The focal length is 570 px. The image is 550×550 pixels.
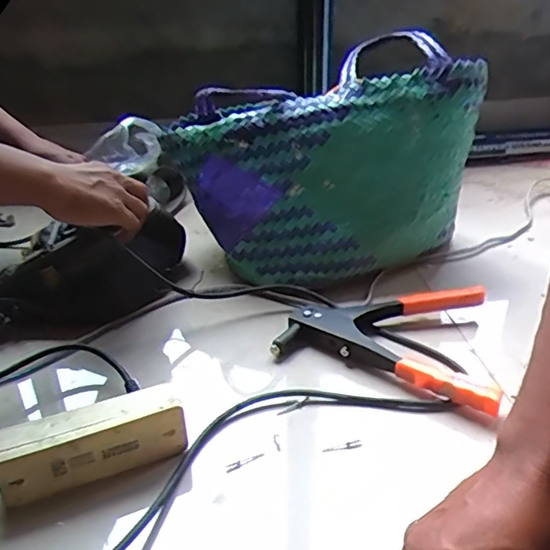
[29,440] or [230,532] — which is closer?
[29,440]

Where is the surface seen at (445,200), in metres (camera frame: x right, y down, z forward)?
(0.231, -0.101, 0.779)

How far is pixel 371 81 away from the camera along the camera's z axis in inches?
29.35

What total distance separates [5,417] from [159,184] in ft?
1.926

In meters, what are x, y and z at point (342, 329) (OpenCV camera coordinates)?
(0.078, 0.063, 0.653)

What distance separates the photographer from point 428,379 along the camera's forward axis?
1.865 ft

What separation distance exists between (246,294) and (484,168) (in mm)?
708

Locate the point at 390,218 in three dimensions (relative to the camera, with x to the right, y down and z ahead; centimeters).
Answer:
(14.9, -7.3, 74.4)

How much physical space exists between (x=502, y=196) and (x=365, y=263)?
44.0 centimetres

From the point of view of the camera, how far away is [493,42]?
1204mm

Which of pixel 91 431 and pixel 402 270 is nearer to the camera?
pixel 91 431

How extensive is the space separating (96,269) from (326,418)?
33.0 cm

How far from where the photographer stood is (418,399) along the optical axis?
568mm

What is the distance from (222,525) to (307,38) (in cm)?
89.7

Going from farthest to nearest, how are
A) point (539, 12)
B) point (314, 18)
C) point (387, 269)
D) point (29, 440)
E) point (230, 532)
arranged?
point (539, 12), point (314, 18), point (387, 269), point (230, 532), point (29, 440)

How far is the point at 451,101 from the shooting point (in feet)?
2.423

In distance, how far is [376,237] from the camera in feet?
2.446

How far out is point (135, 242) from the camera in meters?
0.677

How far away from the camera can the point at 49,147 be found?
33.10 inches

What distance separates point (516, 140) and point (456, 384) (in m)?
0.837

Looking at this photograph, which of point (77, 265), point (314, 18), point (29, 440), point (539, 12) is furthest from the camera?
point (539, 12)

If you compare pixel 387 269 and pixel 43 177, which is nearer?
pixel 43 177

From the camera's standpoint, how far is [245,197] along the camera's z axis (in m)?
0.751
